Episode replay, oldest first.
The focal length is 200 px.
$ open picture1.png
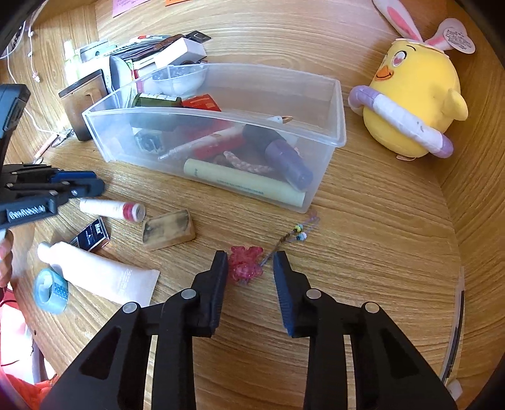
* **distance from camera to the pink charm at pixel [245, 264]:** 12.4 cm
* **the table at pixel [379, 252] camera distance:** 13.1 cm
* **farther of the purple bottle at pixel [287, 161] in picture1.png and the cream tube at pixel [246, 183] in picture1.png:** the cream tube
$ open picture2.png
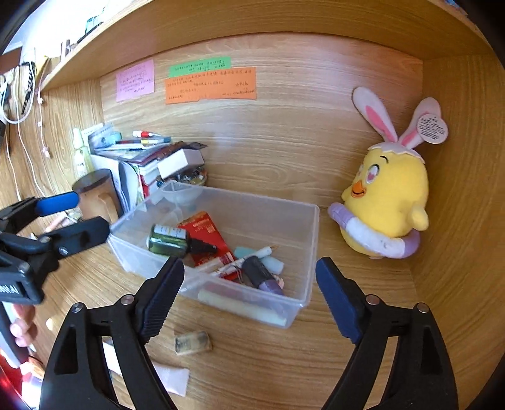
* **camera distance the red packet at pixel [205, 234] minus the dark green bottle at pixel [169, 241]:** 5.6 cm
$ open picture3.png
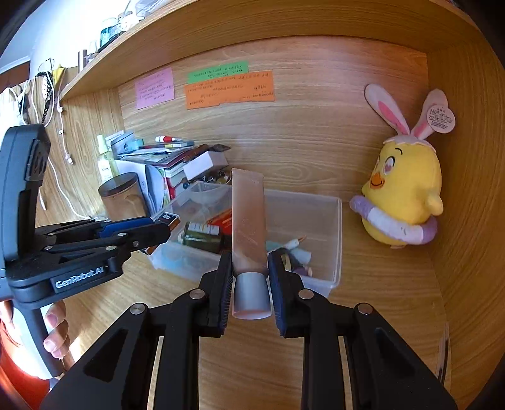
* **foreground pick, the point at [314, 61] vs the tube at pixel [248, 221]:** the tube at pixel [248, 221]
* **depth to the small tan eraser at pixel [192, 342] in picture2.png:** 16.1 cm
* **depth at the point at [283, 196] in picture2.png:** 41.2 cm
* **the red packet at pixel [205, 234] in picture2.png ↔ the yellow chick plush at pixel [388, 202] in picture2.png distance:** 26.2 cm
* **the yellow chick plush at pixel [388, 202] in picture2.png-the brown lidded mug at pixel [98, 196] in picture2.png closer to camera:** the yellow chick plush
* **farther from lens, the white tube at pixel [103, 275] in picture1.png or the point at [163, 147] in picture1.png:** the point at [163, 147] in picture1.png
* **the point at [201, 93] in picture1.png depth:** 25.9 cm
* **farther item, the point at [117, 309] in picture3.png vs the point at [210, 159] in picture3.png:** the point at [210, 159] in picture3.png
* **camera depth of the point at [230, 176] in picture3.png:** 41.2 cm
